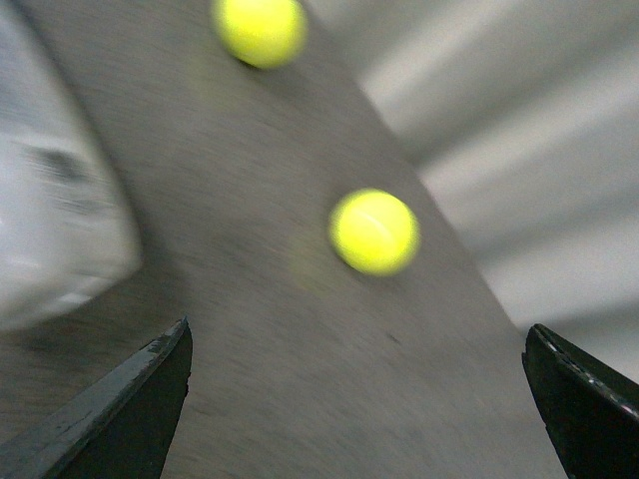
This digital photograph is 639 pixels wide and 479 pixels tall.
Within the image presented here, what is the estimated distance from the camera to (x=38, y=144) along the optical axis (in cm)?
14.7

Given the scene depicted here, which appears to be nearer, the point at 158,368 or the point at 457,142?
the point at 158,368

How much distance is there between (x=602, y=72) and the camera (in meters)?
0.389

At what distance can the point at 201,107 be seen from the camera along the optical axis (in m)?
0.306

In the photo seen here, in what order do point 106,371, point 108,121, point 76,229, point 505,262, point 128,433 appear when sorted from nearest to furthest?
point 128,433
point 76,229
point 106,371
point 108,121
point 505,262

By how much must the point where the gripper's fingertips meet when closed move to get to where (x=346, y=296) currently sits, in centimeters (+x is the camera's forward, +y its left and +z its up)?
(22.6, -1.4, -2.1)

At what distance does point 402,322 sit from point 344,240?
9.8 cm

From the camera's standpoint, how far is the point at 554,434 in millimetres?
89

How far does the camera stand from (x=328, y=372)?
0.283 meters

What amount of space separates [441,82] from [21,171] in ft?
1.401

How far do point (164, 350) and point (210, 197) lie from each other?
0.205 metres

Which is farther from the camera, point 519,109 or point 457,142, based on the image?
point 457,142

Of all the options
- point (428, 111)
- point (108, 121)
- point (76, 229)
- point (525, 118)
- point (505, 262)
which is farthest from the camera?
point (505, 262)

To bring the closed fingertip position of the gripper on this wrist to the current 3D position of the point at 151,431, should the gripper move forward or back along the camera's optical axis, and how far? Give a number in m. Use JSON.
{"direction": "back", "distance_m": 0.019}

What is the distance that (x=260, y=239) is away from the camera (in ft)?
0.959

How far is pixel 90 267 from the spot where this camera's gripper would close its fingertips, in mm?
107

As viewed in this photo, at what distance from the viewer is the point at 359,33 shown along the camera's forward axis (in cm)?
50.1

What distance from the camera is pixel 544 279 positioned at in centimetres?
49.8

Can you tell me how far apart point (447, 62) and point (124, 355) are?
426 mm

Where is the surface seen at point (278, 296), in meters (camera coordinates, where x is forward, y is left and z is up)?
(0.281, 0.030, -0.037)

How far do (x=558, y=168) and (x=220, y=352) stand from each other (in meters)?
0.402

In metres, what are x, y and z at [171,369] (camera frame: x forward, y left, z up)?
(0.087, 0.033, -0.028)

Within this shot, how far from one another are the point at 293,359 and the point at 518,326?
14.81 inches

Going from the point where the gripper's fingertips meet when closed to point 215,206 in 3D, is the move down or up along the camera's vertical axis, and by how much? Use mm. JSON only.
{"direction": "up", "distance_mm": 49}

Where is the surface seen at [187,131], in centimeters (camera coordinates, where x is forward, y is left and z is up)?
(28.8, 9.7, 8.2)

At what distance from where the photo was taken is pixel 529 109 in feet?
1.436
